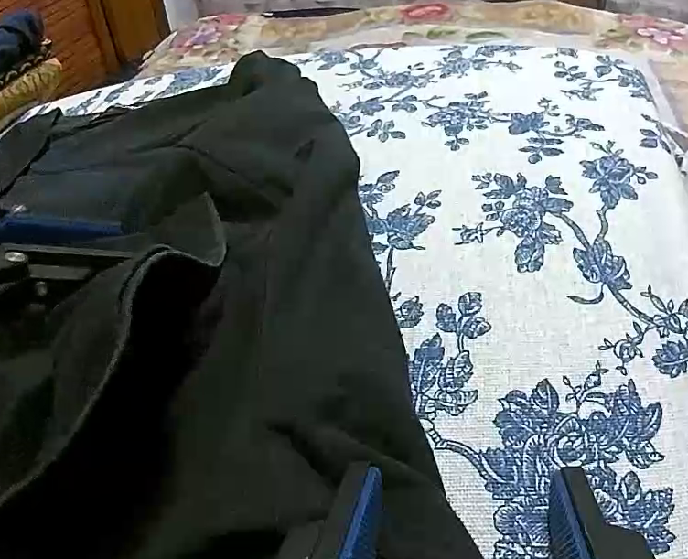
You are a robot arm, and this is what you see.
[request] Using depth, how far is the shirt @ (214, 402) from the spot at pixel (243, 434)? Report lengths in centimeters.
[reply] 1.5 cm.
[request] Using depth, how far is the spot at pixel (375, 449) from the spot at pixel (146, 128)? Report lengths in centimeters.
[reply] 24.7 cm.
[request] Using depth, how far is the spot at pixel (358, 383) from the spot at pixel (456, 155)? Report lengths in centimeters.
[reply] 12.9 cm.
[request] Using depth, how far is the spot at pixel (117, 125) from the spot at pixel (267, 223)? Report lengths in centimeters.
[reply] 16.8 cm.
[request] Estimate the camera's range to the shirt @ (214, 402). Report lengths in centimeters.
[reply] 15.3 cm.
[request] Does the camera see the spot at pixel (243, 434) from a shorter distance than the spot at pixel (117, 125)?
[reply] Yep.
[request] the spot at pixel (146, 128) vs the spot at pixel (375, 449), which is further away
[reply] The spot at pixel (146, 128).
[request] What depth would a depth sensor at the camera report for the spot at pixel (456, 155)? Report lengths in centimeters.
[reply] 24.0 cm.
